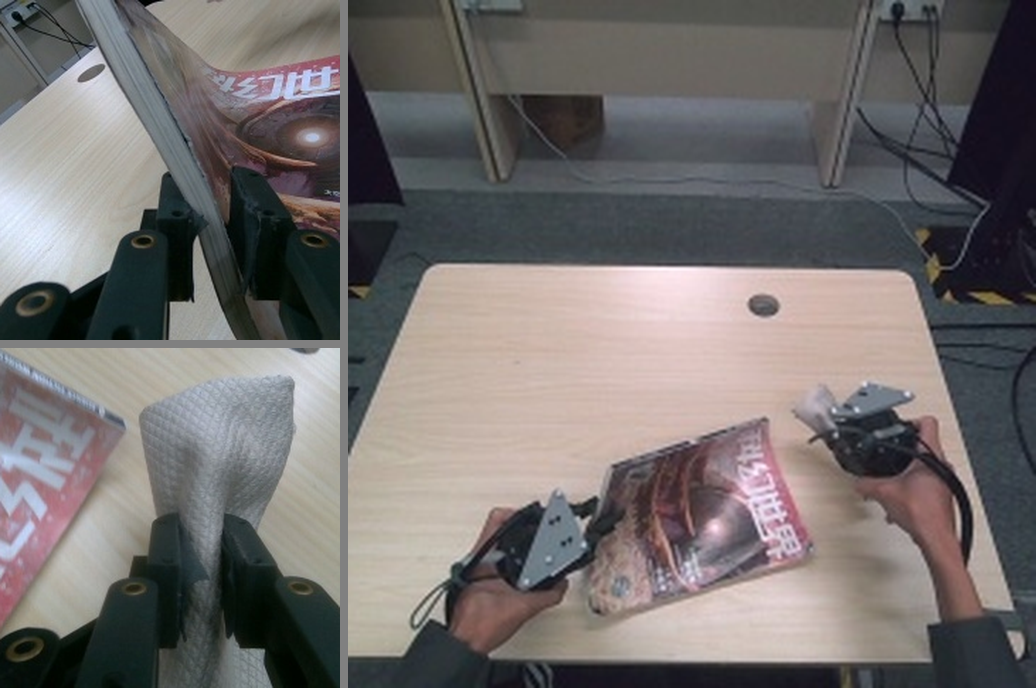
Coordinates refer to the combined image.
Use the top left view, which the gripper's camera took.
**From this vantage point, how far off is pixel (246, 108)?**
10.3 in or so.

**More than 4 in between the camera and the magazine located at (311, 133)? True or false?**
True.

**From where this photo was taken, how far away is pixel (86, 170)?**
11.9 in from the camera.

**which is nearer, pixel (301, 59) or pixel (111, 109)**
Pixel (301, 59), it seems.

